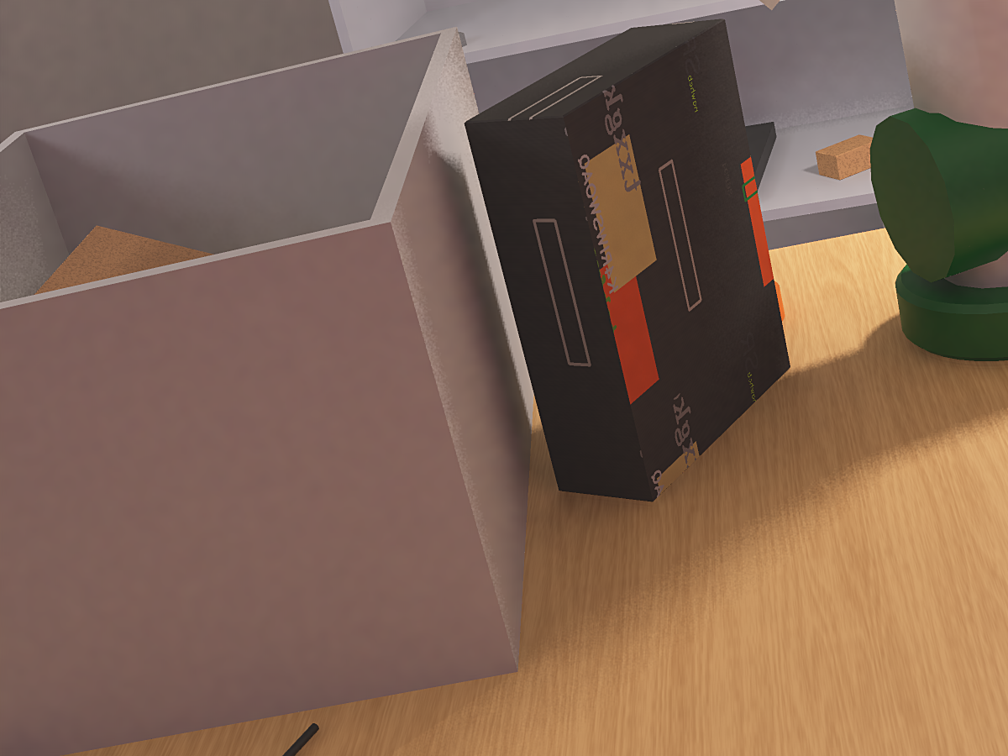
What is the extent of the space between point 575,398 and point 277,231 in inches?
12.11

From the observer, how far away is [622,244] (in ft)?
2.662

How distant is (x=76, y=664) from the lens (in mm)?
740

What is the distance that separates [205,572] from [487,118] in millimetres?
262

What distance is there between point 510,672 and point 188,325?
0.215 metres

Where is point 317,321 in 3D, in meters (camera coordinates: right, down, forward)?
(-0.078, -0.024, 0.667)

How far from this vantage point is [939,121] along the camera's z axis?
878 millimetres

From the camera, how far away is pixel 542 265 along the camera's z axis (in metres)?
0.817

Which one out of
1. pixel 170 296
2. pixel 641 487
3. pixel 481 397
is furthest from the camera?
pixel 641 487

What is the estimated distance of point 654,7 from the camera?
1.723m

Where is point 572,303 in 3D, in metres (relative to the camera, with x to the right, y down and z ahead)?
(0.035, -0.038, 0.817)

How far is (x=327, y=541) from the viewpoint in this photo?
70.8 cm

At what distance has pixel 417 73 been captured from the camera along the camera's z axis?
1.018 metres

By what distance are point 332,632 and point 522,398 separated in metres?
0.263

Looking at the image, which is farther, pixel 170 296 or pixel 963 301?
pixel 963 301

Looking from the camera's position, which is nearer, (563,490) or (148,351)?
(148,351)

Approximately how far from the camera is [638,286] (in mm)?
825

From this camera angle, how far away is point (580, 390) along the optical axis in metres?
0.841

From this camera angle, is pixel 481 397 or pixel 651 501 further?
pixel 651 501

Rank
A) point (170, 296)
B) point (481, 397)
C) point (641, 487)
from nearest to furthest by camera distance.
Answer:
1. point (170, 296)
2. point (481, 397)
3. point (641, 487)

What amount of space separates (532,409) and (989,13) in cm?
35.1

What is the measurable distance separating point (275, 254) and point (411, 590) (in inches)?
6.52

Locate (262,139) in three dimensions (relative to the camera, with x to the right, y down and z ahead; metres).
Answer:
(-0.156, -0.154, 1.039)
